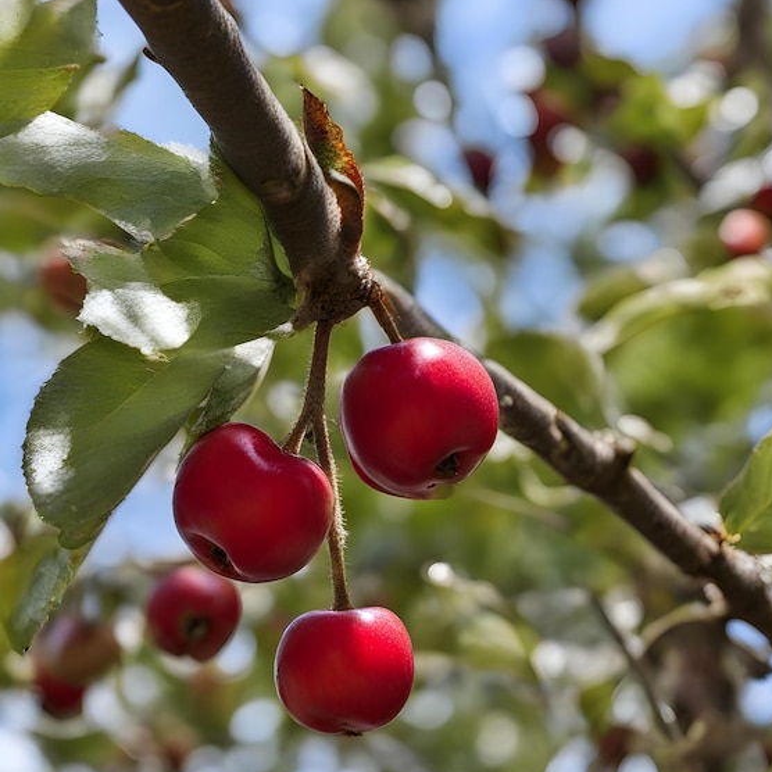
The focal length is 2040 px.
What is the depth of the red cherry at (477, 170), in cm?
159.3
